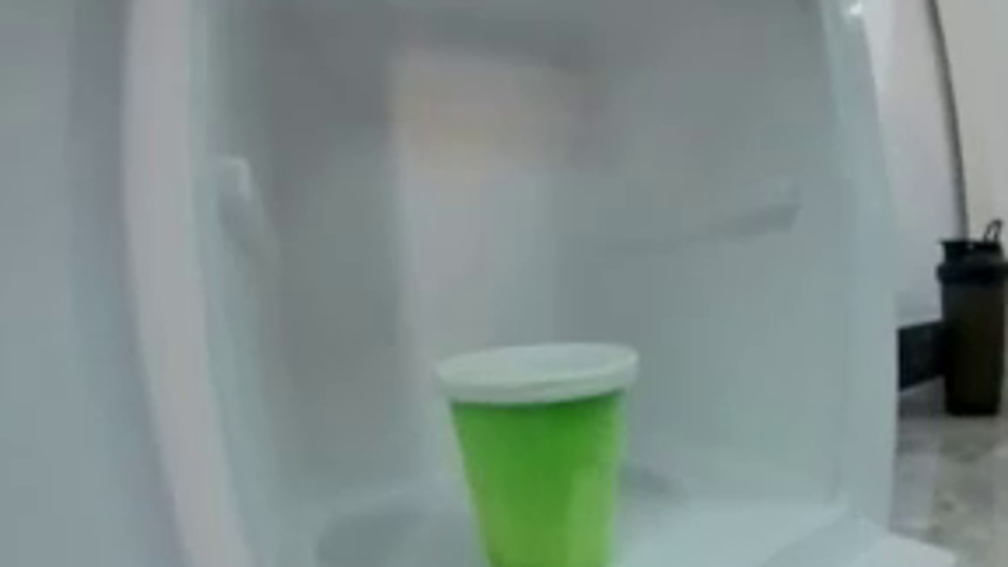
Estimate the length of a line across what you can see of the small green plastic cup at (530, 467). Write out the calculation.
Real size ≈ 5.1 cm
Opposite edges: (463, 467), (621, 467)
Apparent size = 621 − 463 = 158 px
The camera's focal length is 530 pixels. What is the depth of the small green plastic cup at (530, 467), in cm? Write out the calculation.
Depth = focal length × real size ÷ apparent size = 530 × 5.1 ÷ 158 = 17.1 cm
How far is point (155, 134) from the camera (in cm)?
8.3
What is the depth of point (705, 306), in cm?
26.1
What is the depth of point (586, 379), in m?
0.156
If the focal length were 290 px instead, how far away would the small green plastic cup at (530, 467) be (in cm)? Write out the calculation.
Depth = focal length × real size ÷ apparent size = 290 × 5.1 ÷ 158 = 9.4 cm
